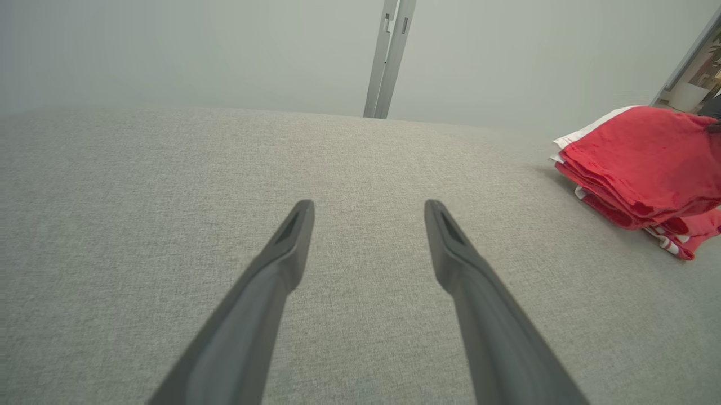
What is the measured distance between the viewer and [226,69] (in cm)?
62.0

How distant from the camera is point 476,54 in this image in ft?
2.465

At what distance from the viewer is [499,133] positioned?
1.753 ft

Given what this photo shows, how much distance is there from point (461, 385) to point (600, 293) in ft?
0.583

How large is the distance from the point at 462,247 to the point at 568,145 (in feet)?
1.287

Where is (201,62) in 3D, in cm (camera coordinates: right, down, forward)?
(-35.4, -29.6, 59.9)

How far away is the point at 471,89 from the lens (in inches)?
32.17

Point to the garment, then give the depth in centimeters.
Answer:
(642, 163), 32.6 centimeters

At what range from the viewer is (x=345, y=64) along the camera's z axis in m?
0.683

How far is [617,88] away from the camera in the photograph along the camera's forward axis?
962 mm

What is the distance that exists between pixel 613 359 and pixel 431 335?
15.4 centimetres

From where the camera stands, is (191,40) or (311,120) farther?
(191,40)

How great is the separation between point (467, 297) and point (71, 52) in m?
0.828

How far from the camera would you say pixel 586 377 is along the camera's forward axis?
189 millimetres

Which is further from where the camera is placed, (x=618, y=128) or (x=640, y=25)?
(x=640, y=25)

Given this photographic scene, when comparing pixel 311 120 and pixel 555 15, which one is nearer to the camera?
pixel 311 120

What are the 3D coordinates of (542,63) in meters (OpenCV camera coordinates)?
(0.562, -0.406, 0.823)

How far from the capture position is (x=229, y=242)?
0.210m
